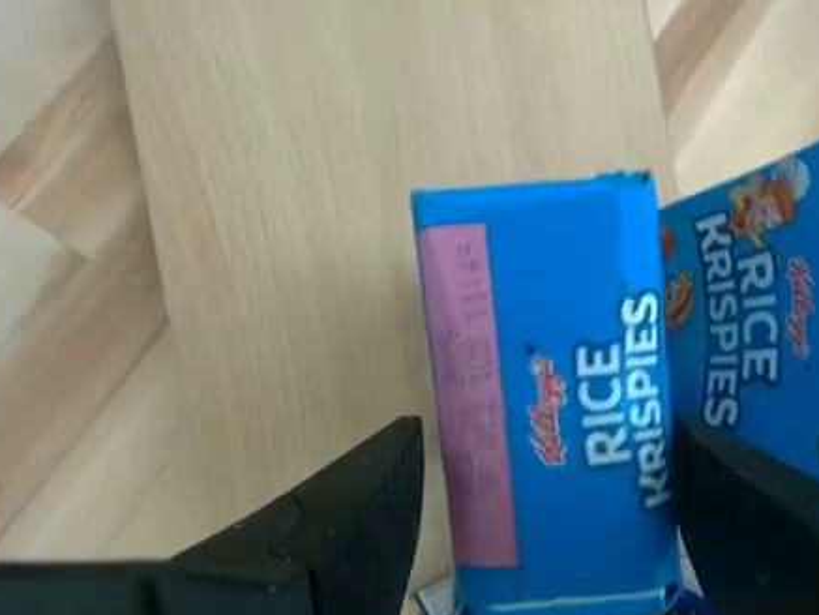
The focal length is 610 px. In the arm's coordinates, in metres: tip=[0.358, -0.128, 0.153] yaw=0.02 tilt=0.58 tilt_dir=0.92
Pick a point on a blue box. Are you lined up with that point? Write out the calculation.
Blue box: at (546, 394)
Where the gripper would land: (549, 442)
Error right in the picture ≈ -0.007 m
Error up in the picture ≈ 0.008 m
Picture right, in the arm's axes = (cos(yaw), sin(yaw)) = (cos(0.02), sin(0.02)) = (1.000, 0.020)
Picture up, in the arm's axes = (-sin(yaw), cos(yaw)) = (-0.020, 1.000)
Move = error right * picture right + error up * picture up = -0.007 * (1.000, 0.020) + 0.008 * (-0.020, 1.000) = (-0.007, 0.008) m
New position = tip + move = (0.358, -0.128) + (-0.007, 0.008) = (0.351, -0.120) m
Distance to move = sqrt((-0.007)^2 + 0.008^2) = 0.011 m
Lined up (within 0.02 m)? 0.011 < 0.02, so yes
